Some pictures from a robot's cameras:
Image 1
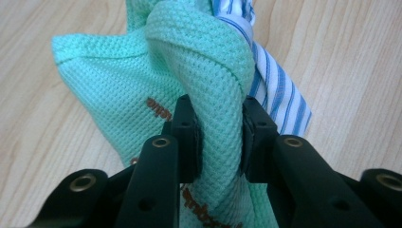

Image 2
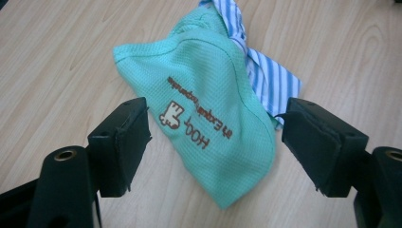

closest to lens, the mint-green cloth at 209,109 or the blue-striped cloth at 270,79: The mint-green cloth.
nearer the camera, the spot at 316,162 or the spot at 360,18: The spot at 316,162.
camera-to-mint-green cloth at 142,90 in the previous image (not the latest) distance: 0.117 m.
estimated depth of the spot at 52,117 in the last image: 0.237 m.
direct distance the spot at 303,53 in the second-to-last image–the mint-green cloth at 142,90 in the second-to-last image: 0.111 m.
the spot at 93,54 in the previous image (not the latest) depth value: 0.128 m.
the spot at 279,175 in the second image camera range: 0.176 m.
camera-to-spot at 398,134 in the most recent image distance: 0.170 m.
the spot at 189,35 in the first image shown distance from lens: 0.082 m.
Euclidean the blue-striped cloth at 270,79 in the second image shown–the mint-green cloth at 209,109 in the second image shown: 0.070 m.
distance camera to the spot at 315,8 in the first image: 0.149 m.
